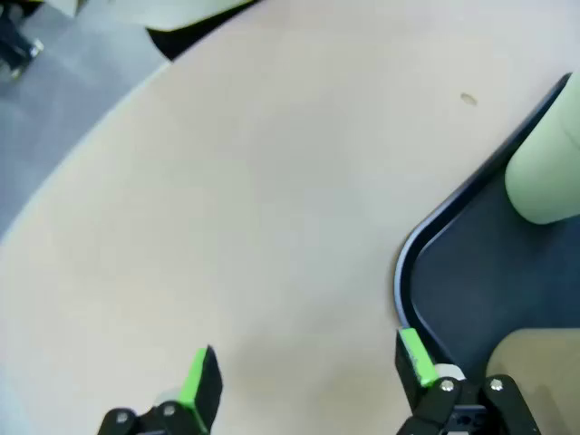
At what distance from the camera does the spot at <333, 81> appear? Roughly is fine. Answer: Estimated at 11 in.
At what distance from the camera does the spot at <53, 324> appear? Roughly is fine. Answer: Estimated at 11 in.
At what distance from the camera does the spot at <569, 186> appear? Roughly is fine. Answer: Estimated at 6 in.
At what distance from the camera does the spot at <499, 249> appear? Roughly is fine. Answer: Estimated at 9 in.
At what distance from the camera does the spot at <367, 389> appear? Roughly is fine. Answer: Estimated at 9 in.
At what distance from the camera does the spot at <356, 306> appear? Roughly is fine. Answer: Estimated at 9 in.
